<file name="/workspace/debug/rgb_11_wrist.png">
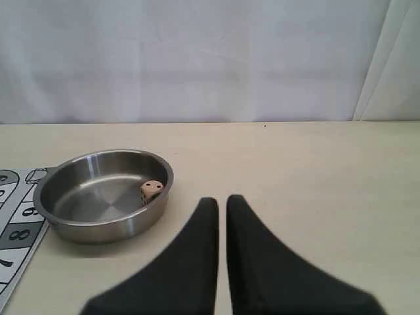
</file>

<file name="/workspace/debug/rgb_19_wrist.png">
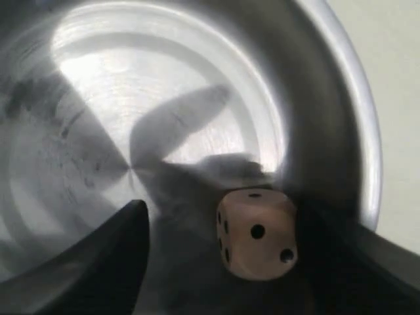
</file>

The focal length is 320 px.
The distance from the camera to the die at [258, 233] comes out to 11.9 centimetres.
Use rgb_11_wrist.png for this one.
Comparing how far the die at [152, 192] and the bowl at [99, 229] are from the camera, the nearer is the bowl.
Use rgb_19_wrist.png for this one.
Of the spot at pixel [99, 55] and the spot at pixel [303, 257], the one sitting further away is the spot at pixel [99, 55].
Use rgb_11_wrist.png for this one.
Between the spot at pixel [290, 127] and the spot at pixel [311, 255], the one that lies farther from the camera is the spot at pixel [290, 127].
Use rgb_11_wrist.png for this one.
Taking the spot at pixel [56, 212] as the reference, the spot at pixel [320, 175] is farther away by 9.7 centimetres.
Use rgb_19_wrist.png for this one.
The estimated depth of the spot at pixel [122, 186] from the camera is 14.6 centimetres.
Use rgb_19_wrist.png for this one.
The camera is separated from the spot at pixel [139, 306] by 15.0 centimetres.
